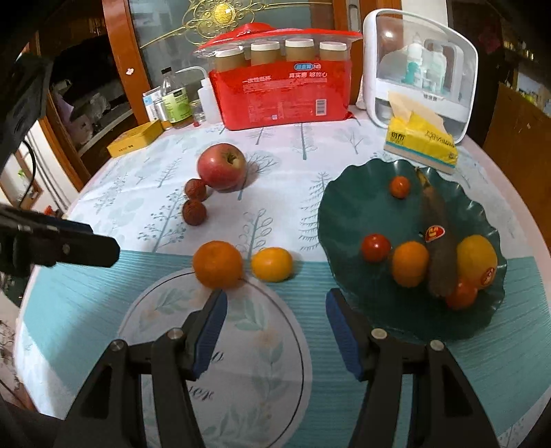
Relative to the yellow tissue pack at <422, 145>, the flat yellow box at <136, 138> is further back by 195 mm.
The segment joining the orange mandarin at <410, 264> and the flat yellow box at <136, 138> has a length of 668 mm.
The surface at <166, 78> is farther from the camera than the orange mandarin at <410, 264> by 252 mm.
Along the camera's viewing axis, the red sticker at <435, 232> is 158 mm out.
Along the camera's viewing axis, the surface at <128, 296> is 194 mm out.
With the surface at <439, 241> set to zero depth, the dark green scalloped plate at <344, 214> sits at 67 mm.
